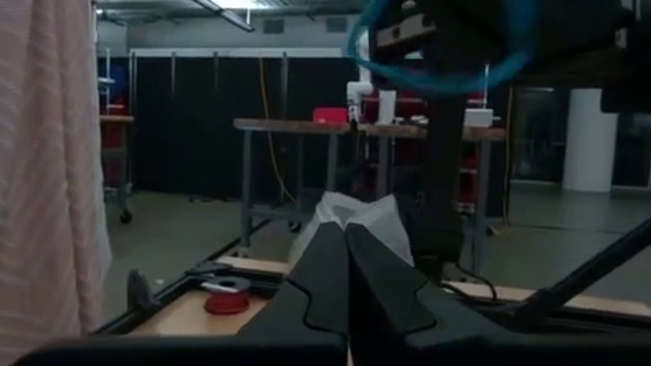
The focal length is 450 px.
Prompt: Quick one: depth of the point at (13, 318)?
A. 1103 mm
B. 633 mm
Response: A. 1103 mm

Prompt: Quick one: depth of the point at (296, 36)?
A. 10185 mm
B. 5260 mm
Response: B. 5260 mm

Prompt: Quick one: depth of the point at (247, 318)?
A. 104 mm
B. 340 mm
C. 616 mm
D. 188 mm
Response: C. 616 mm

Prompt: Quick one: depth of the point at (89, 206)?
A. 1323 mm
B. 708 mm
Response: A. 1323 mm

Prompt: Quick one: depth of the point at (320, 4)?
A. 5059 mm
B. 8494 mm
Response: A. 5059 mm

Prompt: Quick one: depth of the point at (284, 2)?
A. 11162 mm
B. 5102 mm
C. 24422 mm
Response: B. 5102 mm

